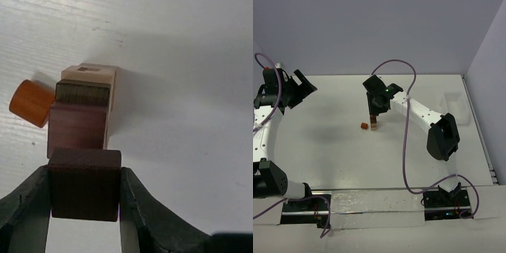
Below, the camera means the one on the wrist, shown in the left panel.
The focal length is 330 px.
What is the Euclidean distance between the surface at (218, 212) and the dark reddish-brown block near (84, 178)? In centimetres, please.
19.3
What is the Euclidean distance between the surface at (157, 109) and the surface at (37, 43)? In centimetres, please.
11.1
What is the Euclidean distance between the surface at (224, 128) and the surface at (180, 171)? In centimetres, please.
5.1
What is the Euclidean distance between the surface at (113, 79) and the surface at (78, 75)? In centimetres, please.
2.6
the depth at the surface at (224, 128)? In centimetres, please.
27.7
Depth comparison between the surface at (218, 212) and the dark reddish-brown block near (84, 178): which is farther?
surface at (218, 212)
